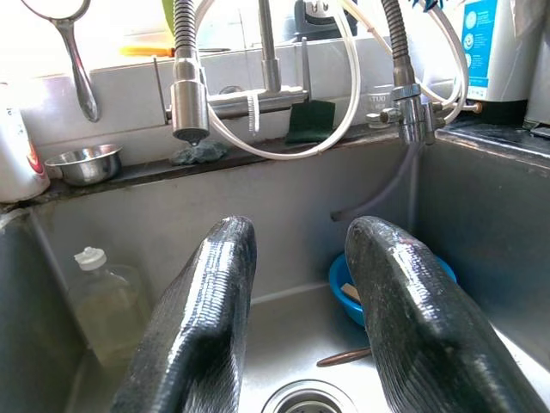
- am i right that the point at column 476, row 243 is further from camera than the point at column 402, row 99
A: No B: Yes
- B
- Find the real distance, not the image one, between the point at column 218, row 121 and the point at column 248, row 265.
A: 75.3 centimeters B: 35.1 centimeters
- B
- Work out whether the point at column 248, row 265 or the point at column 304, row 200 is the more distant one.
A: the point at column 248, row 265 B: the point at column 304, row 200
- B
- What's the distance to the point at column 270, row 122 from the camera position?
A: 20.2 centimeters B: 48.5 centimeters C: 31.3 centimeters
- B
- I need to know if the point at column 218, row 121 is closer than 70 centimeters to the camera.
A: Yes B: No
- A
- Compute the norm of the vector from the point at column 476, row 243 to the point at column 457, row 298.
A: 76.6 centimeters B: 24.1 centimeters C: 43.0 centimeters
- C
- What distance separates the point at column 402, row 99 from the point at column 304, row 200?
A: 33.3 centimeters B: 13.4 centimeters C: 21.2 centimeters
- C
